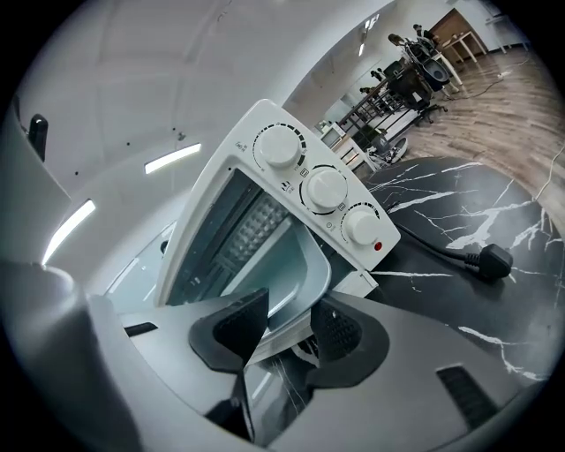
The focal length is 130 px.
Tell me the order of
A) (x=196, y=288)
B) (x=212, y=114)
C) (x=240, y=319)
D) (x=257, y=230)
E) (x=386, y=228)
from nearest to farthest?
(x=240, y=319) < (x=386, y=228) < (x=196, y=288) < (x=257, y=230) < (x=212, y=114)

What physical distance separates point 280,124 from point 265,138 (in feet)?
0.088

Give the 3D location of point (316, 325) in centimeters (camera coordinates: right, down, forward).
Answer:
(2.3, 8.2, 9.3)

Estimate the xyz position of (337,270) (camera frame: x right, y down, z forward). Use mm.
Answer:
(82, 74, 207)

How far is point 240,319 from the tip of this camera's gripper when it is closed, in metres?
0.042

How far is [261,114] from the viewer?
0.358 feet

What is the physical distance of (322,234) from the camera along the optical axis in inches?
5.95

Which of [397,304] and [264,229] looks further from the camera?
[264,229]

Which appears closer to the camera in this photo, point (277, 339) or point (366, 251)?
point (366, 251)

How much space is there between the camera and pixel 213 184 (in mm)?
130

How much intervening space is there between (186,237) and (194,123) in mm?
3642

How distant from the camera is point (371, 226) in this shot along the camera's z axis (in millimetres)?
130

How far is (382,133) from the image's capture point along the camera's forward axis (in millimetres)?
2104

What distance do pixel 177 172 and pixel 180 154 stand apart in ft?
2.912

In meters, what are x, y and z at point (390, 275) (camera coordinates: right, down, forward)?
(0.147, 0.072, 0.157)

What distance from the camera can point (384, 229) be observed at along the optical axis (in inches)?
5.87

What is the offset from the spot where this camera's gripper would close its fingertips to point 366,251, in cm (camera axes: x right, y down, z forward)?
(10.8, -2.0, 4.9)

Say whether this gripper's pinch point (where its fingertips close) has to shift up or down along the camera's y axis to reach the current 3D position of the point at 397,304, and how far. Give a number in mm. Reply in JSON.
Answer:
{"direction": "down", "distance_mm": 44}

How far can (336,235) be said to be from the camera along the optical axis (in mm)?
147

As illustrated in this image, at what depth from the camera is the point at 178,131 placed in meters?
2.036

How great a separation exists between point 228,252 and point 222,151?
367 mm

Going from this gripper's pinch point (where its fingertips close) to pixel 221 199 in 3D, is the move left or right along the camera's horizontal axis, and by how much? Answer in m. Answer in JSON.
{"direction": "left", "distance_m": 0.075}

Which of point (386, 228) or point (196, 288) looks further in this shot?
point (196, 288)

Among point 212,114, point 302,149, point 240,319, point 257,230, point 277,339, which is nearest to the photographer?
point 240,319

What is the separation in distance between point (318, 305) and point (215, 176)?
0.505 ft

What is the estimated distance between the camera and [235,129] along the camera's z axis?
11.3 centimetres

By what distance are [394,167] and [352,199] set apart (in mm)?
319
